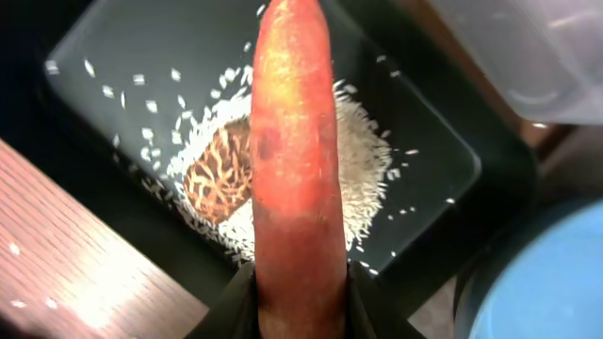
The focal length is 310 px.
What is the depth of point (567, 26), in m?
0.192
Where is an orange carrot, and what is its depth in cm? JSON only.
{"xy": [294, 160], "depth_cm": 7.4}
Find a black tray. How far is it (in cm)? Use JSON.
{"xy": [123, 47], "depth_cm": 18.4}
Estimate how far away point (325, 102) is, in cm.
7.8
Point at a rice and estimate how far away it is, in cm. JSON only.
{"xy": [367, 179], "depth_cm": 20.1}
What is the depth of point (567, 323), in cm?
22.4
